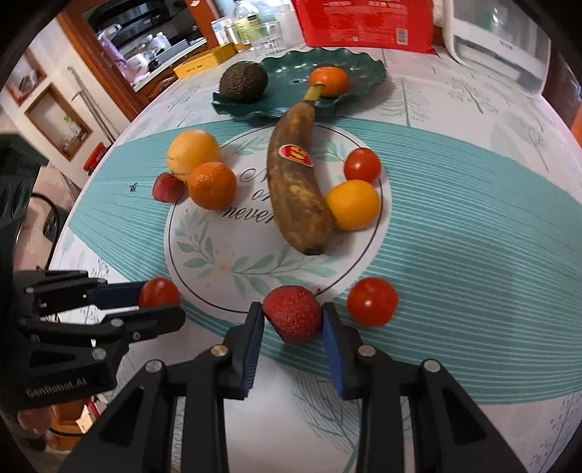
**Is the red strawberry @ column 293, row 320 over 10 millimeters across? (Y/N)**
Y

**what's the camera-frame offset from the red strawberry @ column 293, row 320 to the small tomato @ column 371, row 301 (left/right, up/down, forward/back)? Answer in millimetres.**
39 millimeters to the right; 8 millimeters up; 2 millimeters forward

